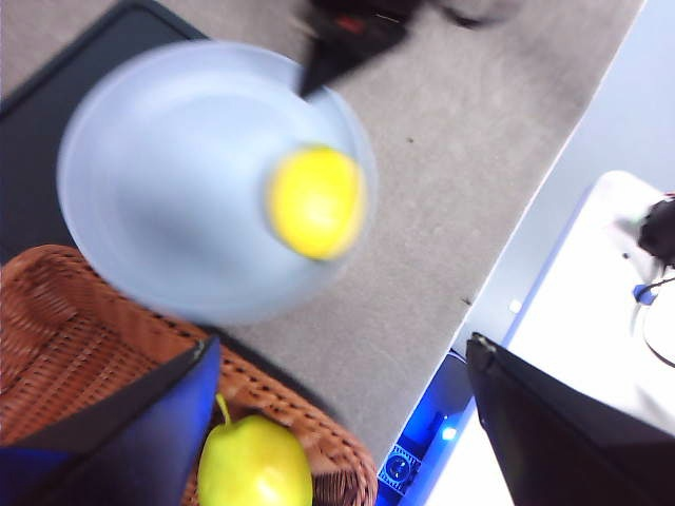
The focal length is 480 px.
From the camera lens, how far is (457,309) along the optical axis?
0.417m

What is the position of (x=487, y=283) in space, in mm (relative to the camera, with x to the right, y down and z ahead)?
(126, 26, 423)

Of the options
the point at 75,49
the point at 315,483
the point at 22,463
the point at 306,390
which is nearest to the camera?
the point at 22,463

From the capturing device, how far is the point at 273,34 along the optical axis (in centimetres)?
48.1

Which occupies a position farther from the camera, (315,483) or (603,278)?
(603,278)

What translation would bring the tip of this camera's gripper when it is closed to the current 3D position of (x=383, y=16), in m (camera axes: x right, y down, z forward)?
(0.023, -0.170, 0.157)

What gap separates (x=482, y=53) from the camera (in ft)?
1.639

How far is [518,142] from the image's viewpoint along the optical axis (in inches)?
18.62

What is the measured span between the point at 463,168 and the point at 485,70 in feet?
0.384

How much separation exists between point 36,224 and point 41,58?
16.6 cm

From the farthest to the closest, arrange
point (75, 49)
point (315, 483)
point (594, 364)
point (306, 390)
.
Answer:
point (75, 49), point (594, 364), point (306, 390), point (315, 483)

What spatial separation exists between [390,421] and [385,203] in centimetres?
18.7

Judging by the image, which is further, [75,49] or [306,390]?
[75,49]

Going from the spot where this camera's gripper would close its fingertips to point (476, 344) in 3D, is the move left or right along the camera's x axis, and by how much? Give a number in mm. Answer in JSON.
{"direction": "right", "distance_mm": 31}

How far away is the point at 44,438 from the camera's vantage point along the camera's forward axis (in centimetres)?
6.5

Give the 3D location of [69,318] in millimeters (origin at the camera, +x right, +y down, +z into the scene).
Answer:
(-213, 50, 372)

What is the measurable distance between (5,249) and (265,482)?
28.5 centimetres

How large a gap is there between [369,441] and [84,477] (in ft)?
1.150

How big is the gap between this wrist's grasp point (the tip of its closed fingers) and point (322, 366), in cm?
26.6

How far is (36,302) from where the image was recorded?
0.348 metres

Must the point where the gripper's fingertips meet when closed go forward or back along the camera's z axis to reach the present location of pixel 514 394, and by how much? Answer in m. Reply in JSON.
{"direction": "back", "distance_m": 0.043}

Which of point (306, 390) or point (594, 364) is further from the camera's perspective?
point (594, 364)

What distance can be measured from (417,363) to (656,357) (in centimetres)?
21.0

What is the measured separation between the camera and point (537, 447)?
6.8 cm

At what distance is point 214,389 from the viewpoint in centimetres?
9.8

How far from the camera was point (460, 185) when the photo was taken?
45.3 cm

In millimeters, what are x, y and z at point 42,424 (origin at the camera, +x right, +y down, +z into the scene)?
(-221, 125, 351)
